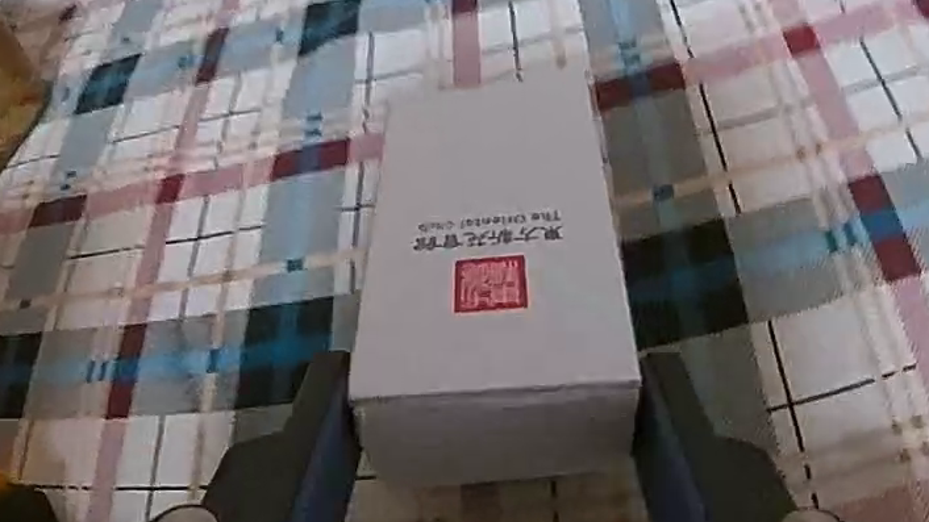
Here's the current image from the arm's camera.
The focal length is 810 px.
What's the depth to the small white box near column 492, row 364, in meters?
~0.107 m.
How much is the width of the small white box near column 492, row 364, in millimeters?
~40 mm.
